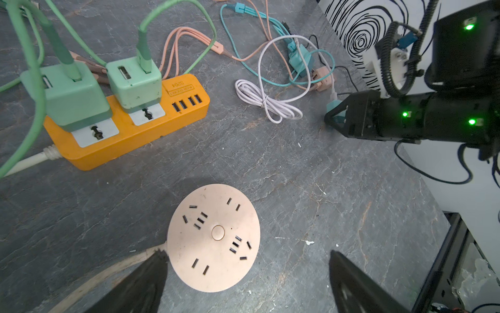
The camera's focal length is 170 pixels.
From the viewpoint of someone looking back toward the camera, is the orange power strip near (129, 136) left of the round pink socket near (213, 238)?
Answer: no
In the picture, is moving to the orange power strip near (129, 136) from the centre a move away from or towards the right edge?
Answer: away from
